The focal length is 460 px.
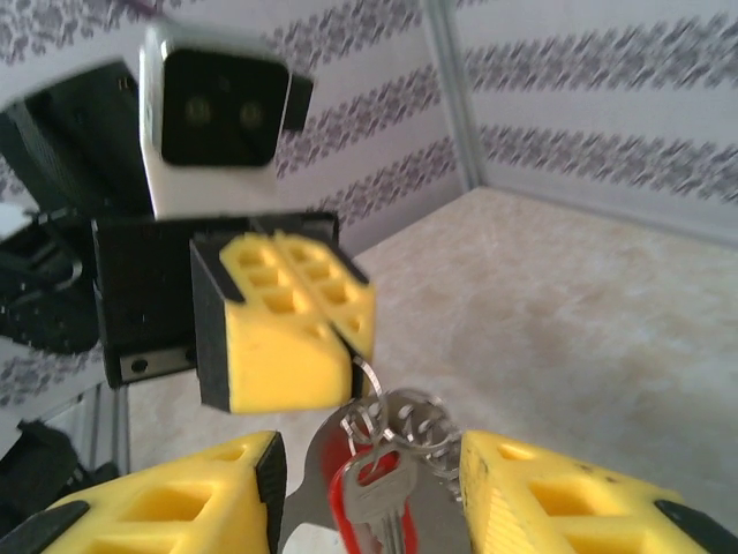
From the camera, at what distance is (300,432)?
1.630 feet

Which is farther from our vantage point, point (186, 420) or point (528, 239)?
point (528, 239)

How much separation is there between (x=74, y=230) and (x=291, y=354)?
7.01 inches

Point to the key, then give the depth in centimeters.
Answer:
(371,499), 12.1 centimeters

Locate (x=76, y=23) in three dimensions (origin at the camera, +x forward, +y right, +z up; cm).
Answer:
(56.5, -36.8, 32.5)

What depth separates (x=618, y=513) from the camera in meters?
0.061

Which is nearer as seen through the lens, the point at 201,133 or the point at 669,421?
the point at 201,133

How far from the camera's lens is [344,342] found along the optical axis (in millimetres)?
126

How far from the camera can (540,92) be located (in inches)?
27.08

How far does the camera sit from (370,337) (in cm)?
13.3

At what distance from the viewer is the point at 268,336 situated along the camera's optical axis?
12.2 centimetres

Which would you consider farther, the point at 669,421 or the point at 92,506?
the point at 669,421

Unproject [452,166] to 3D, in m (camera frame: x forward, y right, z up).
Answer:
(0.898, 0.165, 0.228)

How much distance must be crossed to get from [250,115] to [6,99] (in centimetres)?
59.2

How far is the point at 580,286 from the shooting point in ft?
1.791

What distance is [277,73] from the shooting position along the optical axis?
15.8 cm

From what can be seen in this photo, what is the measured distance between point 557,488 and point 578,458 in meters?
0.352

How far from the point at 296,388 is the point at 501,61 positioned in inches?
29.44
